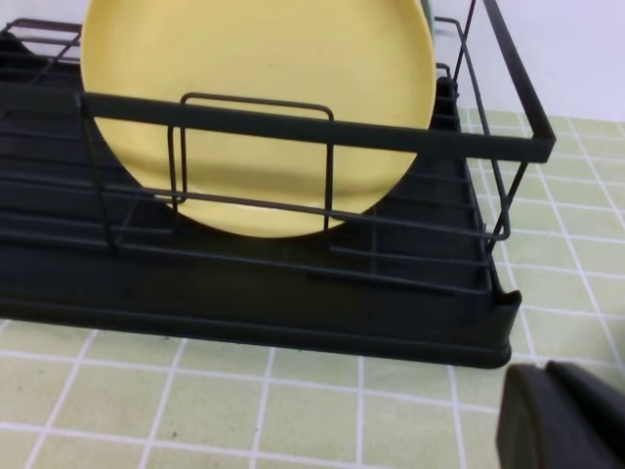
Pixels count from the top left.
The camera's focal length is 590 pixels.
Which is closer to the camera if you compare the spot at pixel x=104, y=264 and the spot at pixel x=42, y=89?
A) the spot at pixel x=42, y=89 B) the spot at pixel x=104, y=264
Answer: A
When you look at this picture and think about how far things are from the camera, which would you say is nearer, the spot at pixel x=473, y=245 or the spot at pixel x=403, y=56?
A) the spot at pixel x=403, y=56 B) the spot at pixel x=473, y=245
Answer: A
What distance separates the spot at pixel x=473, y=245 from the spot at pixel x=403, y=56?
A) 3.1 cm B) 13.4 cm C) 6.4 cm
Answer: B
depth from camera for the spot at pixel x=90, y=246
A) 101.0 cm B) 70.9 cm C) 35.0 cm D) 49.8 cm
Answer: C
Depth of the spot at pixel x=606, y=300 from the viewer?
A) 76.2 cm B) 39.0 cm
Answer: B
